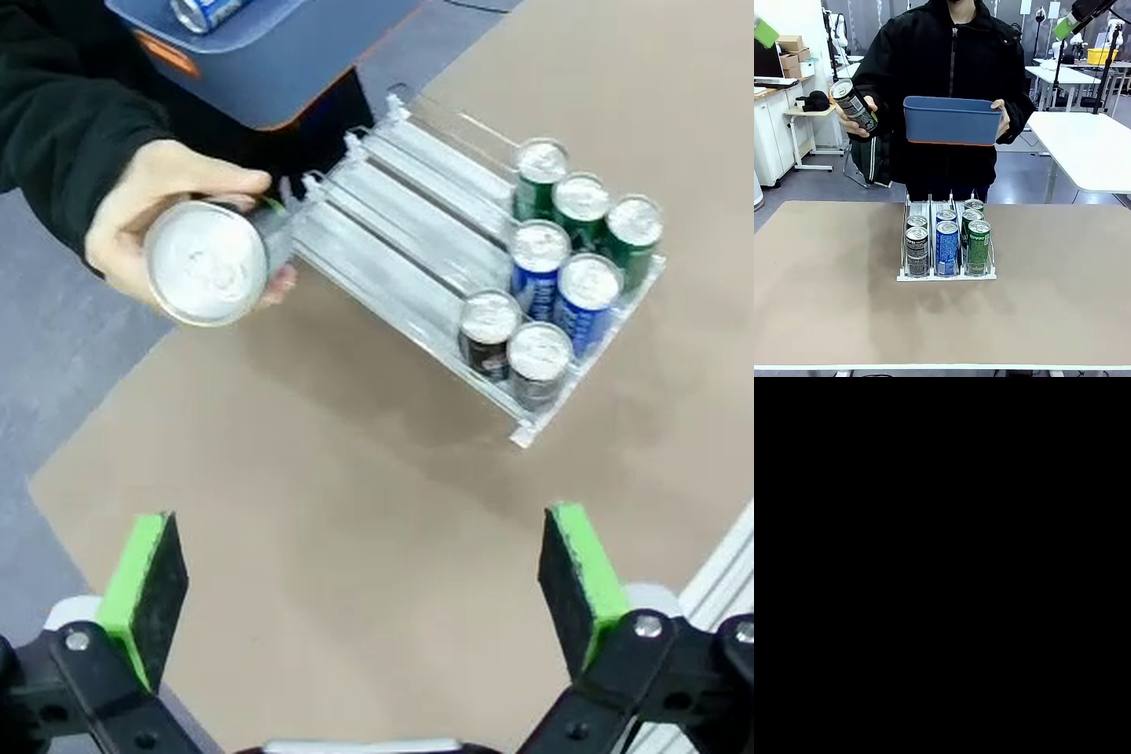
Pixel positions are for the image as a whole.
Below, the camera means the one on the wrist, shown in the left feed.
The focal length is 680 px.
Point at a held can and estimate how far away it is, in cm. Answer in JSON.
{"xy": [207, 259], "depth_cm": 28.3}
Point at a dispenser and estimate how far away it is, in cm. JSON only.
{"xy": [399, 212], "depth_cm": 77.0}
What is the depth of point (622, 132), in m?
0.762
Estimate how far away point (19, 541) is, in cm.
163.3
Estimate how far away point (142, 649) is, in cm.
10.5
